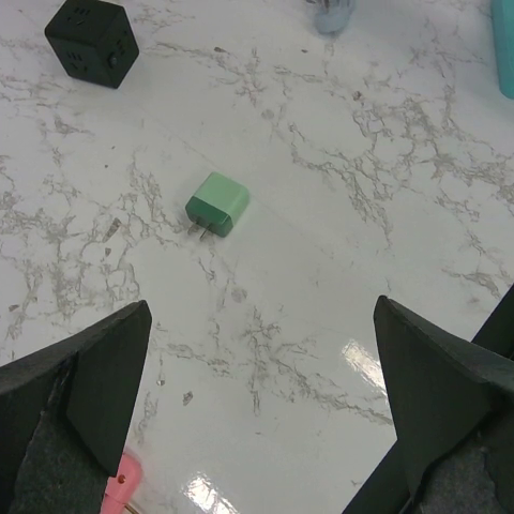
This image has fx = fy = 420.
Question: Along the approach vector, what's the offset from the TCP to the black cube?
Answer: Roughly 332 mm.

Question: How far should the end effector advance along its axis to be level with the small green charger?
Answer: Roughly 187 mm.

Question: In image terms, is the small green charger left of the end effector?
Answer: Yep.

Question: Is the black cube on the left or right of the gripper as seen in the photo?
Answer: Left.

